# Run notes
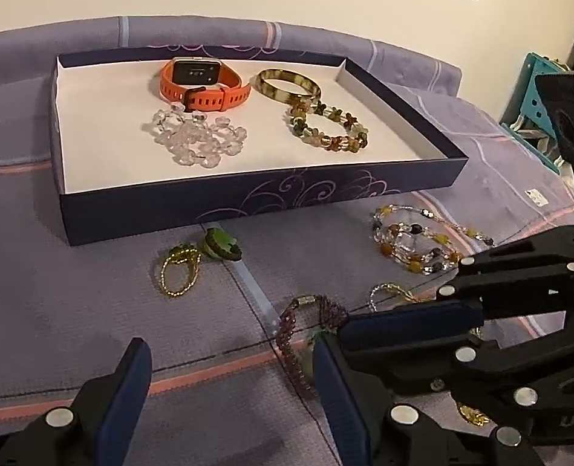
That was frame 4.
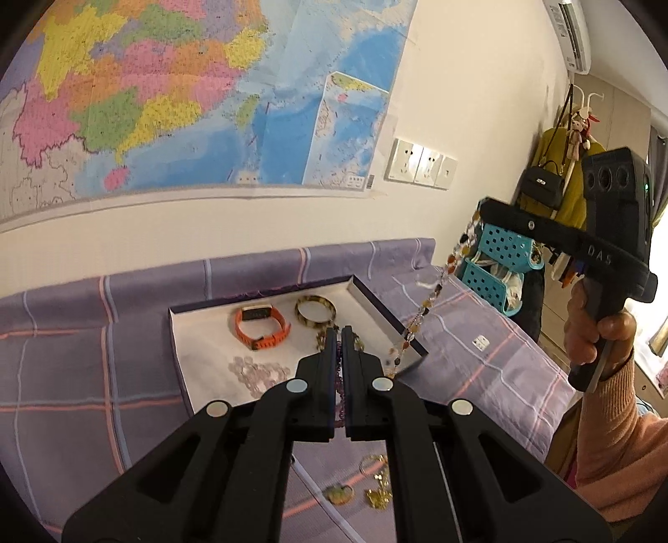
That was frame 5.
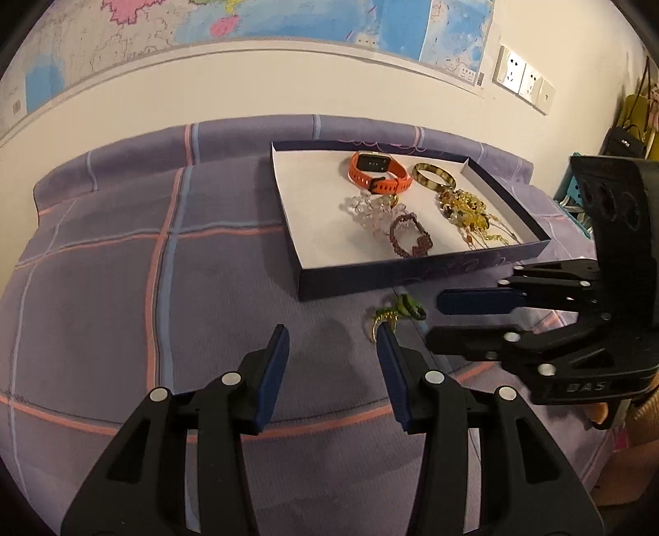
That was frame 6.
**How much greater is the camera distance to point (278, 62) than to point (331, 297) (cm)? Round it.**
8

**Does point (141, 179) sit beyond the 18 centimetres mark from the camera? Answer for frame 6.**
yes

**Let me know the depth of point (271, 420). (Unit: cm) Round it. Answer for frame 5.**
6

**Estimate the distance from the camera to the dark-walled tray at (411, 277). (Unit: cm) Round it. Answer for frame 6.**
17

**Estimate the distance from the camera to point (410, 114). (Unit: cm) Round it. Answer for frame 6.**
34

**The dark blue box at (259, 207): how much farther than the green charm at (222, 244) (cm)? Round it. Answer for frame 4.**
3

